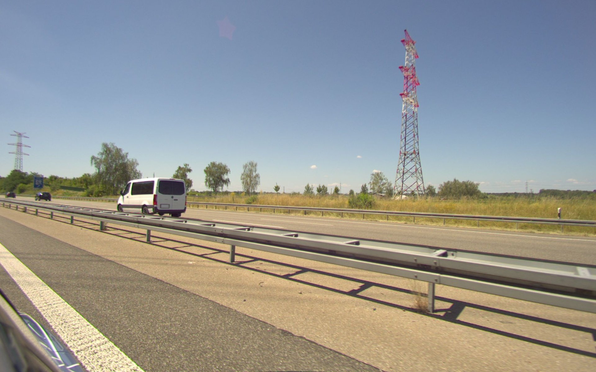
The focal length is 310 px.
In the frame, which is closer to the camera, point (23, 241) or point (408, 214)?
point (23, 241)

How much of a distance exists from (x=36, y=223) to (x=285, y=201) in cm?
2425

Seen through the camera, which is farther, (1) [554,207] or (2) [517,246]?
(1) [554,207]

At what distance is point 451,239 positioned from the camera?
1216 centimetres

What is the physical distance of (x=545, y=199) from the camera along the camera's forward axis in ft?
68.4

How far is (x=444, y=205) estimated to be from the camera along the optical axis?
24.7 metres

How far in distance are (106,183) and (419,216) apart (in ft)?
266

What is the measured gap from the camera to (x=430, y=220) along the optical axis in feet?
74.8

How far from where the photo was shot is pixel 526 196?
71.0ft

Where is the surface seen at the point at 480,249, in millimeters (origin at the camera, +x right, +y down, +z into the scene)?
(5638, 1888, 9344)

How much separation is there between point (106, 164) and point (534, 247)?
3522 inches

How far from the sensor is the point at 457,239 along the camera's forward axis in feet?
40.9

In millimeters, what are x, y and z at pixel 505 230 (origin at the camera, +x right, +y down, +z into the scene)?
(12065, 2533, 17603)

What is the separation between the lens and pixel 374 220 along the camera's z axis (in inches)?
910

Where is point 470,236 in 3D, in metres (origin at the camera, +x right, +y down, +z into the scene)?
(7.83, 2.22, 13.69)

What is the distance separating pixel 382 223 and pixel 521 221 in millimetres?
7717

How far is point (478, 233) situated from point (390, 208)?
38.5 feet

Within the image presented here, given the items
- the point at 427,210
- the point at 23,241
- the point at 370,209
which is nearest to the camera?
the point at 23,241

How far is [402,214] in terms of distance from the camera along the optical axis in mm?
22096

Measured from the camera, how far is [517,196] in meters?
21.9

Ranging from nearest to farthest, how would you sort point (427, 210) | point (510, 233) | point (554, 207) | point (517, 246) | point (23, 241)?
point (23, 241) → point (517, 246) → point (510, 233) → point (554, 207) → point (427, 210)

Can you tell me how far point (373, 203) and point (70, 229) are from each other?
2276 cm

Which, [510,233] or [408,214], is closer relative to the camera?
[510,233]
